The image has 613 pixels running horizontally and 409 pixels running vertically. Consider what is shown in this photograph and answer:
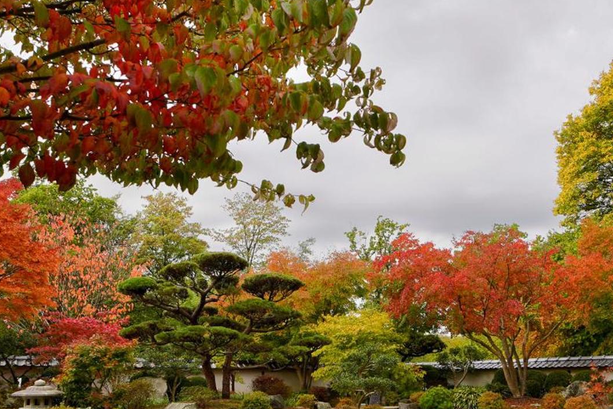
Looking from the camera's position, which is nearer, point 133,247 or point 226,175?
point 226,175

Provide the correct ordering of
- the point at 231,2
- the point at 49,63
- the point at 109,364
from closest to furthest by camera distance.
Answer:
the point at 231,2
the point at 49,63
the point at 109,364

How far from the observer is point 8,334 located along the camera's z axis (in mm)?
16594

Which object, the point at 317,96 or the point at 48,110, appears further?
the point at 317,96

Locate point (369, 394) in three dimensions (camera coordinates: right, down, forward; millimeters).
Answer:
(1590, 4801, 14009)

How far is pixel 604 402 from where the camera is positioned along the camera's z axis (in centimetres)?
1267

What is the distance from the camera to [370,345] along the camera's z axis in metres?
13.8

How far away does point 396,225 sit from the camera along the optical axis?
79.1 feet

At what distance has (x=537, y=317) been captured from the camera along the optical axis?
48.4 feet

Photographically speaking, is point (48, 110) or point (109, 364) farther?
point (109, 364)

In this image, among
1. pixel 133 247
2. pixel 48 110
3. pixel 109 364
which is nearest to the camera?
pixel 48 110

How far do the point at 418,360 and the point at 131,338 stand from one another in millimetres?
12282

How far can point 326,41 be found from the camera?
6.71 feet

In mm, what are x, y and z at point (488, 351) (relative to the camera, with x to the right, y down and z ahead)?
(5526, 4461, 16719)

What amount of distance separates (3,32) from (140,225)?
2014 cm

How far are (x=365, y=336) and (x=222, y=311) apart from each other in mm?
3551

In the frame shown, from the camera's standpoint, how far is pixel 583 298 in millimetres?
13325

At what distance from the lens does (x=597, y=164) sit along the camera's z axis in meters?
19.9

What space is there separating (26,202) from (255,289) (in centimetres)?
1123

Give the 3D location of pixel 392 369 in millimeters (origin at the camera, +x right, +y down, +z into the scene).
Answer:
(2359, 4510, 15116)

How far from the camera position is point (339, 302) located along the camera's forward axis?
16947 millimetres

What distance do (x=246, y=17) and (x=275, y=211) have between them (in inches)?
858

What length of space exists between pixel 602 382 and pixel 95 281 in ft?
49.0
